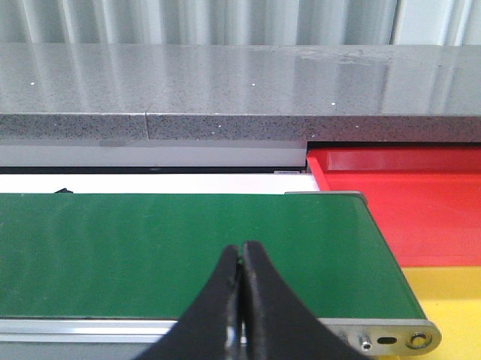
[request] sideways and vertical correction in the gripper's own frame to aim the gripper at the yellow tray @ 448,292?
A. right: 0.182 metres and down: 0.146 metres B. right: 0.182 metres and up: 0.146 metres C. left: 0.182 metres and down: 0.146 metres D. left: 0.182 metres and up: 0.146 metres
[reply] A. right: 0.182 metres and down: 0.146 metres
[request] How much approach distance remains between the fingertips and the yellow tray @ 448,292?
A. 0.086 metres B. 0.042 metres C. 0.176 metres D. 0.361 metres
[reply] C. 0.176 metres
